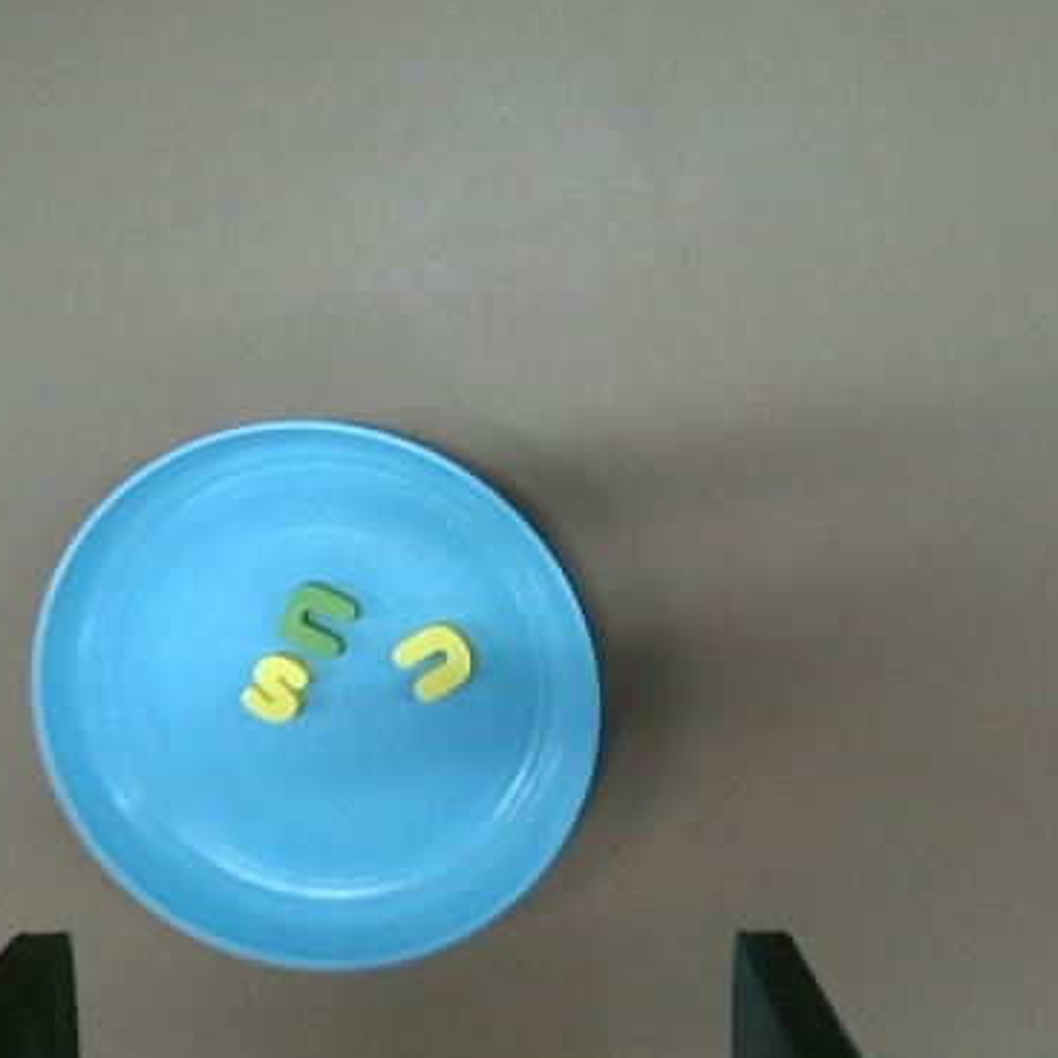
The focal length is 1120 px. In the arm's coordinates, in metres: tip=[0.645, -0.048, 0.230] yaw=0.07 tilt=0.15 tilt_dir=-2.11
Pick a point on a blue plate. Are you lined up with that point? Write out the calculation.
Blue plate: at (327, 840)
Where the gripper would land: (505, 578)
Gap right in the picture ≈ -0.067 m
Gap up in the picture ≈ -0.099 m
Picture right, in the arm's axes = (cos(yaw), sin(yaw)) = (cos(0.07), sin(0.07)) = (0.998, 0.070)
Picture up, in the arm's axes = (-sin(yaw), cos(yaw)) = (-0.070, 0.998)
Move = gap right * picture right + gap up * picture up = -0.067 * (0.998, 0.070) + (-0.099) * (-0.070, 0.998) = (-0.060, -0.103) m
Goal = tip + move = (0.645, -0.048) + (-0.060, -0.103) = (0.585, -0.151) m
Distance to move = sqrt((-0.060)^2 + (-0.103)^2) = 0.119 m
Lined up (within 0.02 m)? 0.119 >= 0.02, so no
